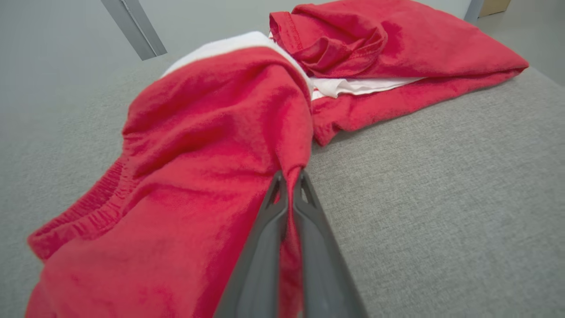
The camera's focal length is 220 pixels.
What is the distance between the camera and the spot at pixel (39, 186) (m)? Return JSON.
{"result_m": 0.181}
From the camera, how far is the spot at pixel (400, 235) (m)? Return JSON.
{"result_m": 0.125}
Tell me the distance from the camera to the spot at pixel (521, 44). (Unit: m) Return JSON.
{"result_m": 0.874}
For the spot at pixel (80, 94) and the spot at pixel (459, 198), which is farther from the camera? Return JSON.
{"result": "spot at pixel (80, 94)"}
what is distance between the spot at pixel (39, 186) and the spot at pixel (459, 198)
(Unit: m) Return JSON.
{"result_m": 0.329}
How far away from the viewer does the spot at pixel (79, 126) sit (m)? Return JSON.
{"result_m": 0.226}
